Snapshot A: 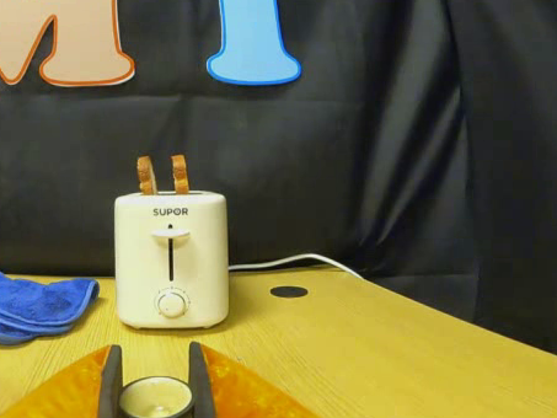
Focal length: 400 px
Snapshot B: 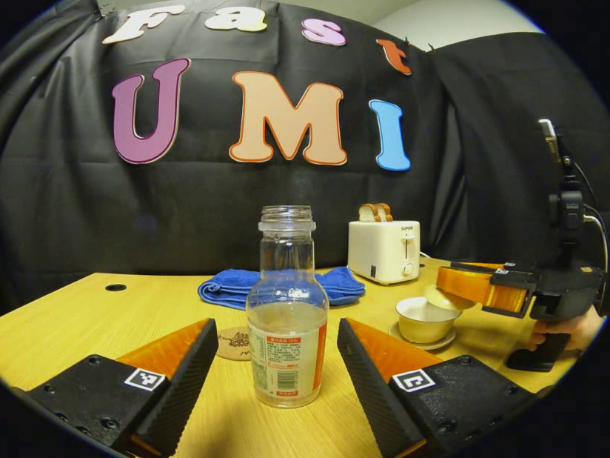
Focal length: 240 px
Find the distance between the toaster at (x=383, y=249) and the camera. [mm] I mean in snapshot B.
513 mm from the camera.
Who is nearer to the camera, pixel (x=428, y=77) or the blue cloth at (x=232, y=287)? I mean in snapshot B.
That would be the blue cloth at (x=232, y=287).
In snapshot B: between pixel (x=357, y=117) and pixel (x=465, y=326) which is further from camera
Pixel (x=357, y=117) is farther.
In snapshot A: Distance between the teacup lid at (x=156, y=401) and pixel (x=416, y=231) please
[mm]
731 mm or so.
